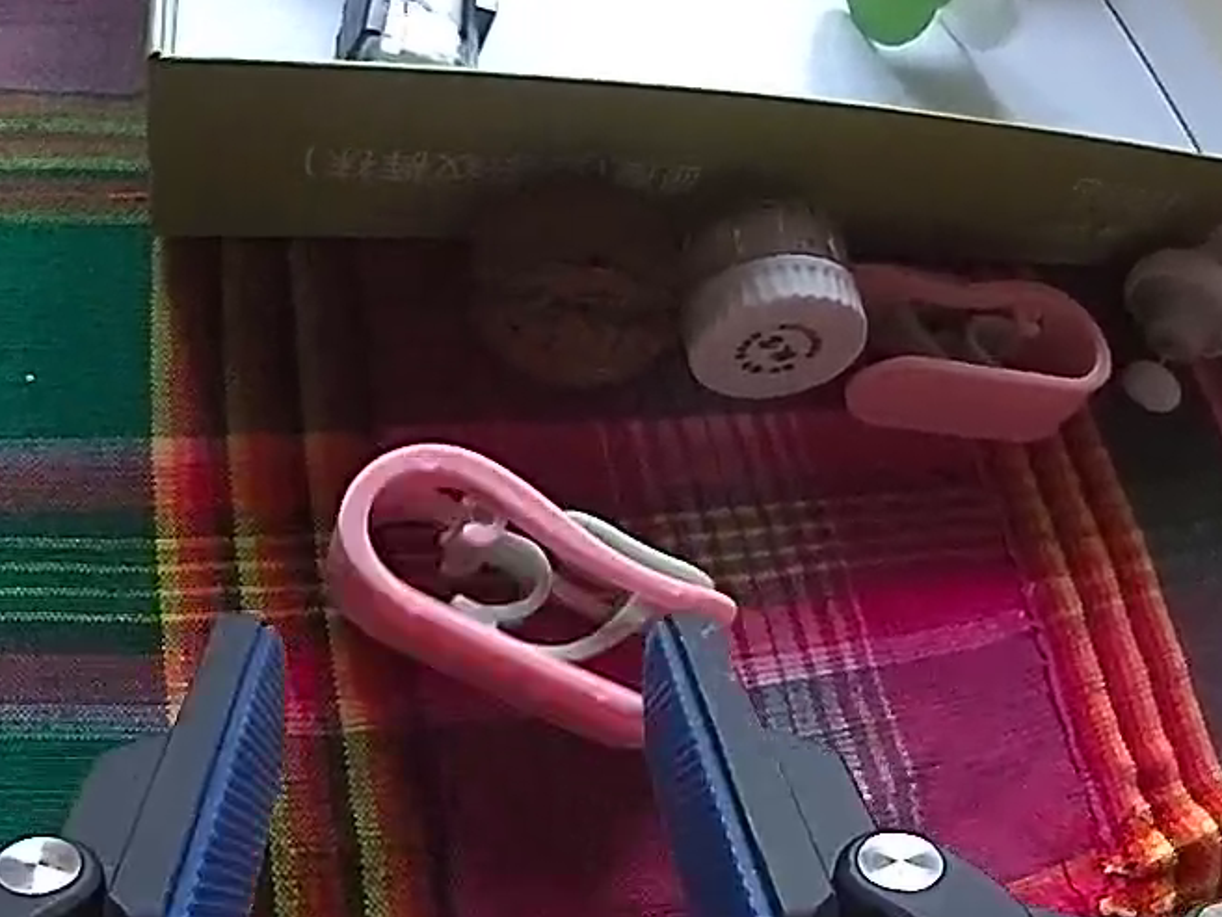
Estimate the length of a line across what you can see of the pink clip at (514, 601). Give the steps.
Actual span ≈ 2.3 cm
Endpoints: (472, 684), (562, 511)
Span in pixels = √((562 − 472)² + (684 − 511)²) = 195 px
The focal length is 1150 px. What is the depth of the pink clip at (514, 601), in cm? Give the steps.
Distance from the camera = focal length × actual span ÷ span in pixels = 1150 × 2.3 ÷ 195 = 13.6 cm
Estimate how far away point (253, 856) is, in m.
0.094
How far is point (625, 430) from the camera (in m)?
0.164
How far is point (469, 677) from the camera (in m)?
0.129
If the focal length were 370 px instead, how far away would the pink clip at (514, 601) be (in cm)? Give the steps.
Distance from the camera = focal length × actual span ÷ span in pixels = 370 × 2.3 ÷ 195 = 4.4 cm
